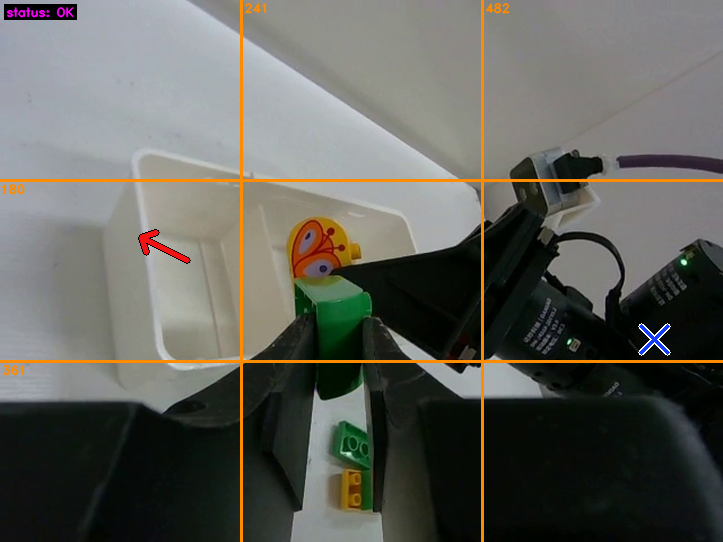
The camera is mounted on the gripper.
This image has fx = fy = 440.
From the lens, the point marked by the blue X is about 23 cm away.
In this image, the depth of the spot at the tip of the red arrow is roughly 25 cm.
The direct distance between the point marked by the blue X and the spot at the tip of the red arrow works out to 29 cm.
